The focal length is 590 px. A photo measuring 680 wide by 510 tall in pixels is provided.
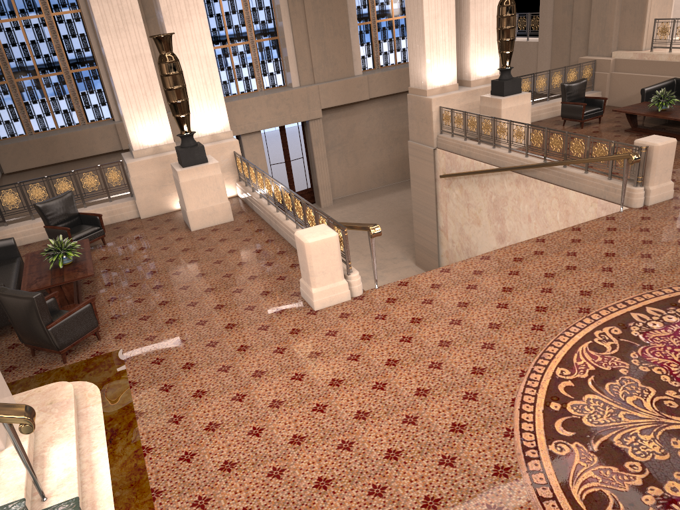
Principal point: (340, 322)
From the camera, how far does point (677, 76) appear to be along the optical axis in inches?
460

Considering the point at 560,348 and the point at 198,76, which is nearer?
the point at 560,348

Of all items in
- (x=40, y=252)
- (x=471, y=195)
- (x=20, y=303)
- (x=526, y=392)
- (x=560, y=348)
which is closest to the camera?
(x=526, y=392)

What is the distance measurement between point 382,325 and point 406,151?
15.1m

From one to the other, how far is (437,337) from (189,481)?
266 centimetres

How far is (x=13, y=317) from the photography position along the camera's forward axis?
19.3 ft

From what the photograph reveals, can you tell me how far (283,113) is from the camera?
17042 mm

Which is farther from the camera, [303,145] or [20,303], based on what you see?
[303,145]

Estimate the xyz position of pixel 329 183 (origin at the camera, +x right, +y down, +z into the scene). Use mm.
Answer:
(-328, -4410, 18623)

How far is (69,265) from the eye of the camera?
740 cm

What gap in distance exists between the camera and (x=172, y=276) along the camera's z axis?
780 cm

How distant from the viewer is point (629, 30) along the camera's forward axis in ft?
41.5

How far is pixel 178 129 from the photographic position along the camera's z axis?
16094mm

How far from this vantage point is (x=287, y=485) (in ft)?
13.8

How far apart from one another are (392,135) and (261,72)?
4.75 m

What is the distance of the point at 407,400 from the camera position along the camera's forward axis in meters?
4.89

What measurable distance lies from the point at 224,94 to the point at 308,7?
3390 mm

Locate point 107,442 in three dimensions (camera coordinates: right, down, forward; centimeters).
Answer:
(-194, 101, 489)

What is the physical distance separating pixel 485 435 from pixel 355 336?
1.90 metres

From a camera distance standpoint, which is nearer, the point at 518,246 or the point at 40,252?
the point at 518,246

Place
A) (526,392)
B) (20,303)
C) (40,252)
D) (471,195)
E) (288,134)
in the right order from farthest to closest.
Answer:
(288,134) > (471,195) > (40,252) > (20,303) > (526,392)

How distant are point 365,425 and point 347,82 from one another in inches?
592

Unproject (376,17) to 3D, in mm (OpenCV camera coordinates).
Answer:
(1110, -9344, 17949)
